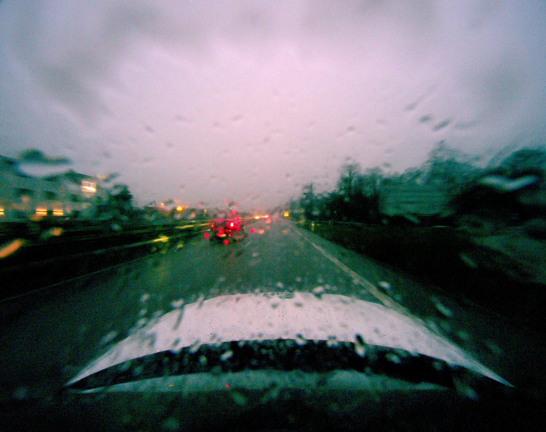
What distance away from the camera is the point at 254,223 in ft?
221

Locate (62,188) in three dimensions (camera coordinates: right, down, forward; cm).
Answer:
(-3619, -438, 3448)

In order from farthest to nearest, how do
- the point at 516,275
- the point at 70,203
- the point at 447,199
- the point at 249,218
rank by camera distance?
the point at 249,218 > the point at 70,203 > the point at 447,199 > the point at 516,275

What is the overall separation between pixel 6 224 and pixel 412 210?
46.3 meters

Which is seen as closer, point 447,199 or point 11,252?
point 11,252

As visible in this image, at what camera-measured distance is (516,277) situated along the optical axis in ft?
10.4

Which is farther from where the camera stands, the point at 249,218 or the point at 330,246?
the point at 249,218

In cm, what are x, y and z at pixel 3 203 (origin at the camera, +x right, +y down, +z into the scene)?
(-3594, -147, 2684)

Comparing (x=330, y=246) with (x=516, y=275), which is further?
(x=330, y=246)

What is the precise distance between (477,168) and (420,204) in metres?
2.51

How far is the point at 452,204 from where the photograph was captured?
9372mm

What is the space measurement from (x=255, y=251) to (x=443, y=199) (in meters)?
8.94

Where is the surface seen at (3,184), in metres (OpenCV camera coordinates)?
(-36.09, -3.88, 26.97)

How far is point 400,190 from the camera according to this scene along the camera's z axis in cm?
975

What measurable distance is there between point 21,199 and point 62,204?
5794mm

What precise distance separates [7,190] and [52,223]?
9.73 m

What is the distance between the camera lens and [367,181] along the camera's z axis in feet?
33.5

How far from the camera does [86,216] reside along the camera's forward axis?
3897cm

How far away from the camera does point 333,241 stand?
12613mm

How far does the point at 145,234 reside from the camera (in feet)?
34.8

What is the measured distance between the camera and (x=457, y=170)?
30.1 ft

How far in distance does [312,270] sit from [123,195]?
5792 centimetres

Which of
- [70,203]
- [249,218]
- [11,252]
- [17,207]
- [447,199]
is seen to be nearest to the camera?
[11,252]
